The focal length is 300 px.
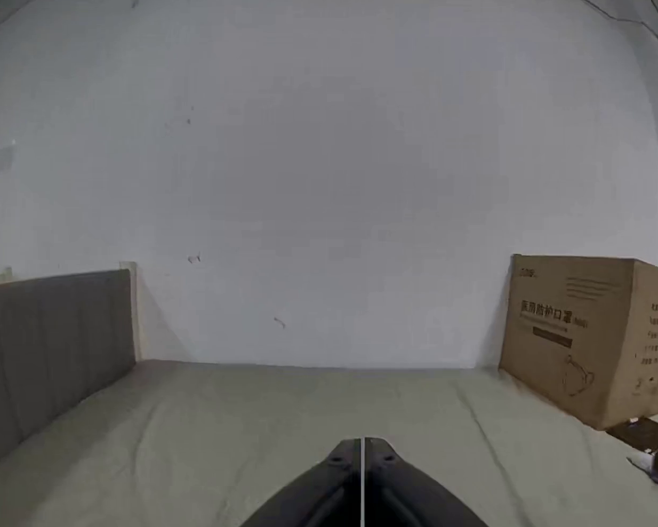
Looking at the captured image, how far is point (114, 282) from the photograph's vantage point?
2.940 ft

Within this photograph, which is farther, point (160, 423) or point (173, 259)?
point (173, 259)

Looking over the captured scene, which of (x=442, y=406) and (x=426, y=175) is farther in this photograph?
(x=426, y=175)

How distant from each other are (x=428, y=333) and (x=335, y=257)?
46.5 centimetres

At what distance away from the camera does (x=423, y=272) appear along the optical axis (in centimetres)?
110.7

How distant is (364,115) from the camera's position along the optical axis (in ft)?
3.57

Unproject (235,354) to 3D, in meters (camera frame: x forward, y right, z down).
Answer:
(1.075, -0.356, 0.332)

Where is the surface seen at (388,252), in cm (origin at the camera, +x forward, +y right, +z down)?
(110.0, 21.8, -4.5)

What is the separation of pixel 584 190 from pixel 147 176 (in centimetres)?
193.7

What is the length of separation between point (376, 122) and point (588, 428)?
125.0 cm

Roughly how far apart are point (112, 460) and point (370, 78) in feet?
4.67

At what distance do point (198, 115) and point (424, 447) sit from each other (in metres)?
1.33

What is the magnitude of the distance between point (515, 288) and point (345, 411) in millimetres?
868

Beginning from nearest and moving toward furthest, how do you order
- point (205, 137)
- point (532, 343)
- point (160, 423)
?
point (160, 423), point (532, 343), point (205, 137)

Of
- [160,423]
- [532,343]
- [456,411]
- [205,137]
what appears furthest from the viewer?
[205,137]

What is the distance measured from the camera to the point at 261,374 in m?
0.97

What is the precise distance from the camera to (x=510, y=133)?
1.10 meters

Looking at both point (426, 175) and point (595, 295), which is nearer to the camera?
point (595, 295)

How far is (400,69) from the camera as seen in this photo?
108.6cm

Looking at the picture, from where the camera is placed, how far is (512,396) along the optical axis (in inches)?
31.38

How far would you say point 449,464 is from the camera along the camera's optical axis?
47.5cm

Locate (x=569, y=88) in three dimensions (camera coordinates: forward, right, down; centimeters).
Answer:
(109.6, 119.6, -100.2)

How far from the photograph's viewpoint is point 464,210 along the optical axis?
1.11 metres
